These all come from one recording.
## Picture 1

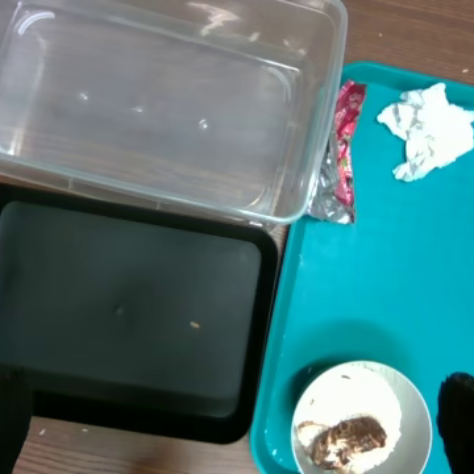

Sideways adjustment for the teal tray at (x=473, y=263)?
Right: 235 millimetres.
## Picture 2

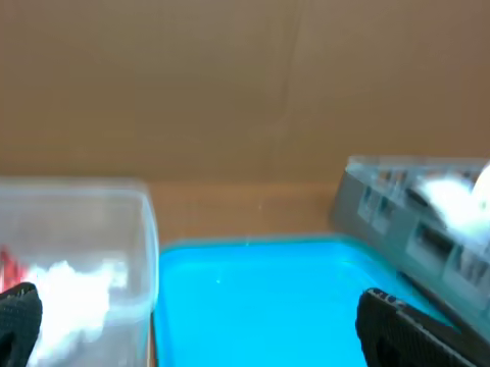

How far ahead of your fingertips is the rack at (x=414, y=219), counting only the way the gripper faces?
Approximately 274 millimetres.
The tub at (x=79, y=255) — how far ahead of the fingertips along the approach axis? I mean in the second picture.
Approximately 247 millimetres.
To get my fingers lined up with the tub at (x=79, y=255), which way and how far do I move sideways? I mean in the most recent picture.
Left: 146 millimetres.
